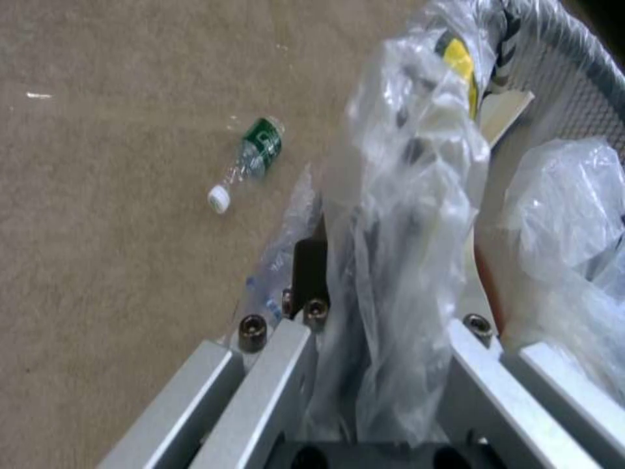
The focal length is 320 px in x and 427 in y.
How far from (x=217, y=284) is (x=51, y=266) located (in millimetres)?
205

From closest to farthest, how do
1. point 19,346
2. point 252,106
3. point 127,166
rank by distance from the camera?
point 19,346 → point 127,166 → point 252,106

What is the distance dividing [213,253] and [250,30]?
0.378 m

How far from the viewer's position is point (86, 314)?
397 millimetres

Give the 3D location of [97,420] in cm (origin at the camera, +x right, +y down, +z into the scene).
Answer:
(-24.8, 16.3, 36.5)

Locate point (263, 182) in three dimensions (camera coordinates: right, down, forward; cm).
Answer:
(-8.3, -6.6, 55.1)

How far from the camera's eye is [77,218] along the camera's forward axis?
0.428m

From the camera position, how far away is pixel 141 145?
49.0 cm

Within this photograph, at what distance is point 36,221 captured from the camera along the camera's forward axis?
0.411 m

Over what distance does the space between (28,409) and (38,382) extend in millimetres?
22

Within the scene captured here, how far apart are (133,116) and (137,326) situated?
0.816 feet

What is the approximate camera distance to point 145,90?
1.692 ft

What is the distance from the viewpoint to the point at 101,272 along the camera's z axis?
41.8cm

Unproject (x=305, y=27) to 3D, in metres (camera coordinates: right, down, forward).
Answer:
(-0.015, -0.356, 0.731)

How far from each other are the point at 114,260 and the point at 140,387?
0.438 feet

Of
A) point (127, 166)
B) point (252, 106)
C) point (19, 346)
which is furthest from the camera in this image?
point (252, 106)

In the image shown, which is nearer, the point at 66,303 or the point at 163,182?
the point at 66,303

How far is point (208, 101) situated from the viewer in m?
0.554

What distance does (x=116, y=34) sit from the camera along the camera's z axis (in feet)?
1.736

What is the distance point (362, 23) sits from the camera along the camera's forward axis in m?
0.824

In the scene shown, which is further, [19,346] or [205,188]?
[205,188]

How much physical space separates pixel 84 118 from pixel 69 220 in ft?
0.416
